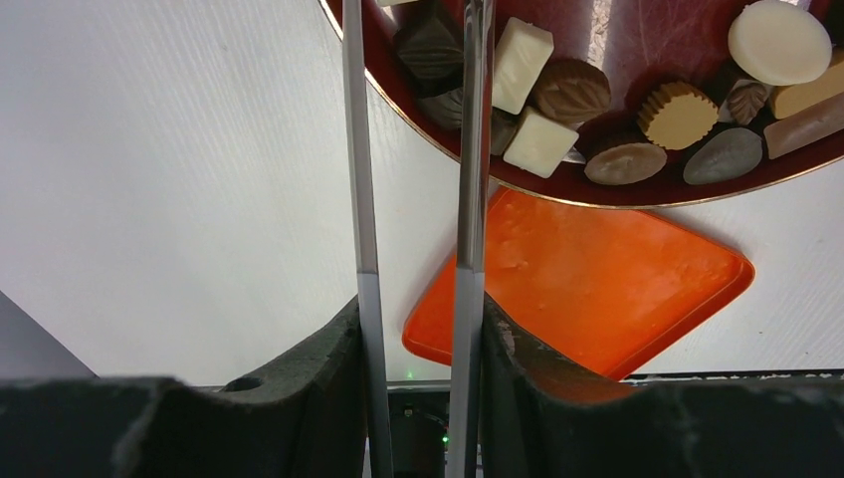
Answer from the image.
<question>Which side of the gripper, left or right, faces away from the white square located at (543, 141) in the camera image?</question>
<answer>Left.</answer>
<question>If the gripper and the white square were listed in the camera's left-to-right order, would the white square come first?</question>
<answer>No.</answer>
